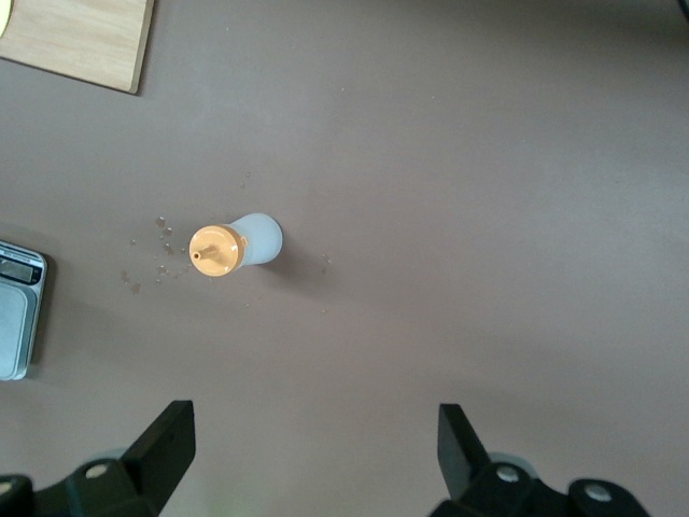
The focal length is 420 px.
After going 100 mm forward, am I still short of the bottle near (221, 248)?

yes

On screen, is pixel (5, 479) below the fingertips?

yes

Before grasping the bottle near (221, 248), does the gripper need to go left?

yes

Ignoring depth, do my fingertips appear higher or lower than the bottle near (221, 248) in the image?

lower

